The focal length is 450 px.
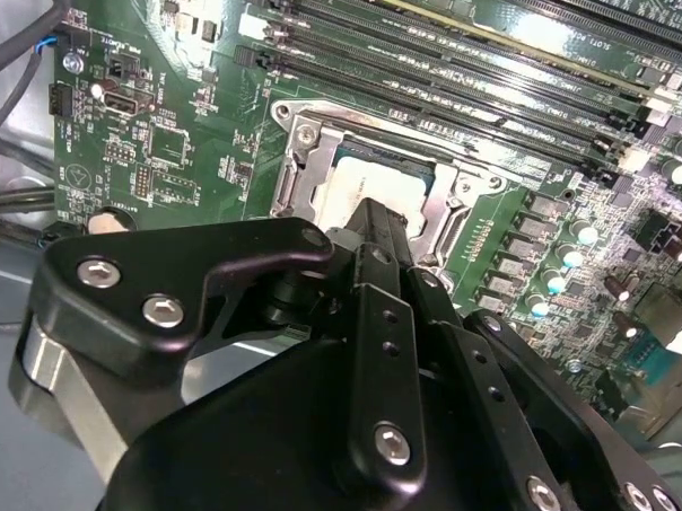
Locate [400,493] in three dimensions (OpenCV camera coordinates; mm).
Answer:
(8, 32, 60)

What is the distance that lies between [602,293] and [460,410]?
0.541 ft

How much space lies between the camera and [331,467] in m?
0.066

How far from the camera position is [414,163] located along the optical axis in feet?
0.620

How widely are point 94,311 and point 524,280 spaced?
193 mm

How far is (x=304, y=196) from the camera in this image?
196 mm

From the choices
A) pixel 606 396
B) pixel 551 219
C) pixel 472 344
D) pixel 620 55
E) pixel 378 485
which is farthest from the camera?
pixel 606 396

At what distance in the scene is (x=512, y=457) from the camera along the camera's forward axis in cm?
7.2

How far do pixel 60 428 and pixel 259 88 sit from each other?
14.5cm

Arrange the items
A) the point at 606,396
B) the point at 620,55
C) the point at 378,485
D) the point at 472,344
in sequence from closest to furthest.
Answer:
the point at 378,485
the point at 472,344
the point at 620,55
the point at 606,396

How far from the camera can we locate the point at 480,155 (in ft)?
0.611

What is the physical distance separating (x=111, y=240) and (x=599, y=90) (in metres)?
0.178

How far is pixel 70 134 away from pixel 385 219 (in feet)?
0.490

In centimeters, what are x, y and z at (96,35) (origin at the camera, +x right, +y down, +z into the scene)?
(-9.9, -8.9, 17.9)

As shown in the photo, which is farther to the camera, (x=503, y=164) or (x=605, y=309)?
(x=605, y=309)

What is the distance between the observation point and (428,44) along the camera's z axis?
0.168m

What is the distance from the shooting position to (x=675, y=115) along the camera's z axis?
173 millimetres

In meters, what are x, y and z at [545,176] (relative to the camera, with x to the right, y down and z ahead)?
(0.088, -0.034, 0.190)

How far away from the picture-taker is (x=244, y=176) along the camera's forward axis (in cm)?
20.2

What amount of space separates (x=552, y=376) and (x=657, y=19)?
5.49 inches

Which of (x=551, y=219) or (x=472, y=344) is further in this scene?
(x=551, y=219)

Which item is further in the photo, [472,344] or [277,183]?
[277,183]

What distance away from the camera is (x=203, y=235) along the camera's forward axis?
0.095 m
